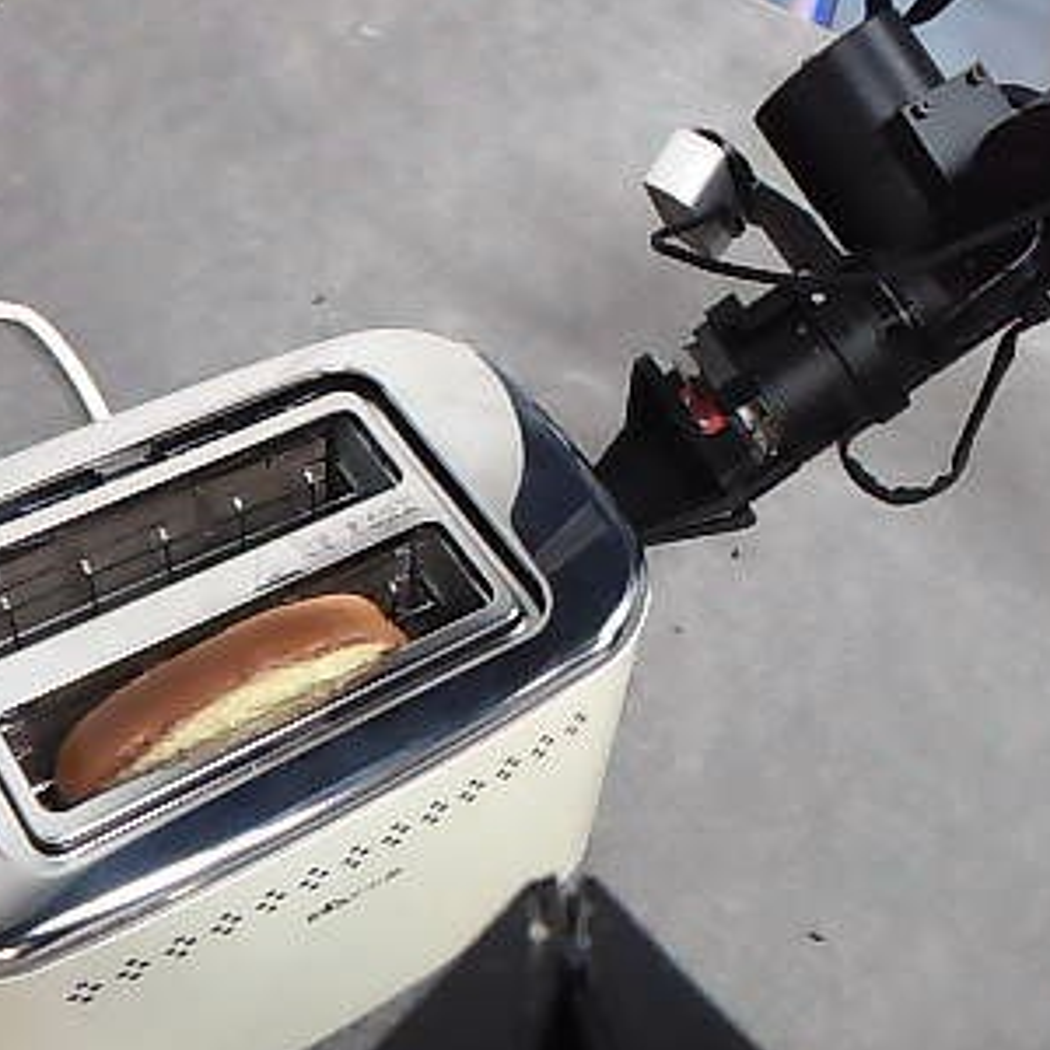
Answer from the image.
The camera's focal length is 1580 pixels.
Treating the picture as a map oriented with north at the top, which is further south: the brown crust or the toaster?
the toaster

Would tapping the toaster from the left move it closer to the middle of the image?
yes

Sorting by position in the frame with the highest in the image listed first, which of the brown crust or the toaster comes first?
the brown crust

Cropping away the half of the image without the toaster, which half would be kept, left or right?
left

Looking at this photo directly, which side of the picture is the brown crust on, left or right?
left

